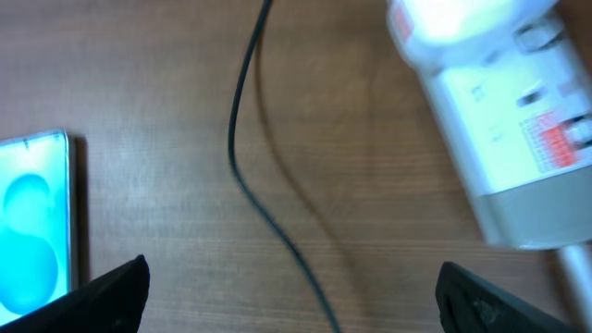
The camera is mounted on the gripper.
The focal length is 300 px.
Identify whichever of the point at 427,83 and the point at 129,53 lies farther from the camera.
[1] the point at 129,53 [2] the point at 427,83
Answer: 1
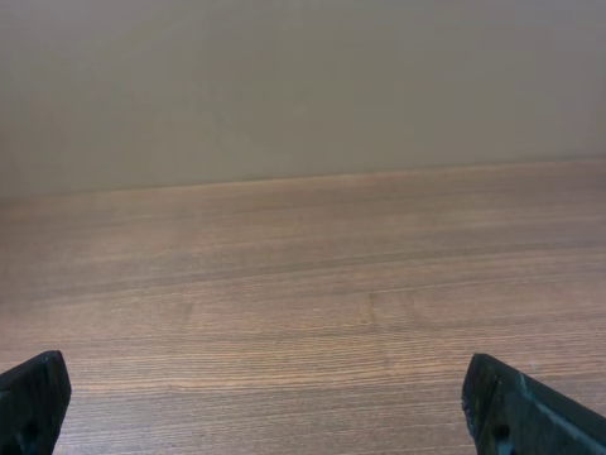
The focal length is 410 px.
Identify whichever of the point at 87,212 and the point at 149,297 lies farther from the camera.
[1] the point at 149,297 [2] the point at 87,212
Answer: 2
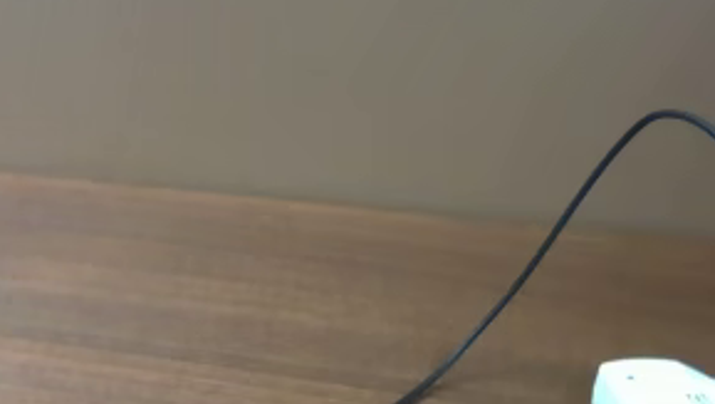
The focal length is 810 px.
Identify whichever of the point at 607,318 and the point at 575,63 lies farther from the camera.
[1] the point at 607,318 [2] the point at 575,63
Answer: 2
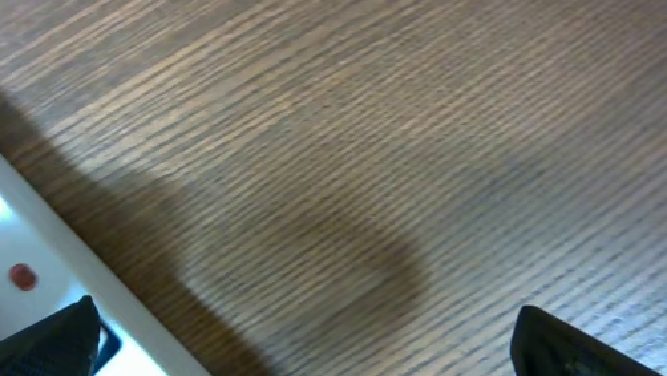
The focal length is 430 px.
Identify whichever of the point at 439,33 and the point at 16,311 lies farther from the camera.
[1] the point at 439,33 [2] the point at 16,311
Answer: 1
